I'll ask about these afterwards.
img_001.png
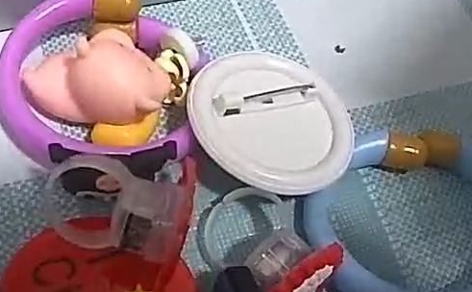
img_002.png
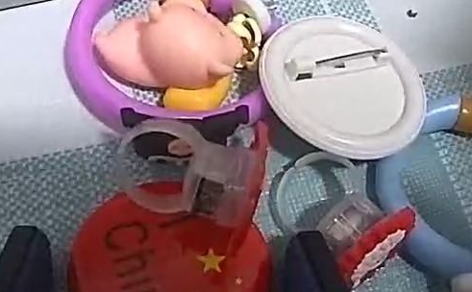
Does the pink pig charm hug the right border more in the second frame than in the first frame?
yes

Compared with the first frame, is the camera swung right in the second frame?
no

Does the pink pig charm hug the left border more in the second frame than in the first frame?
no

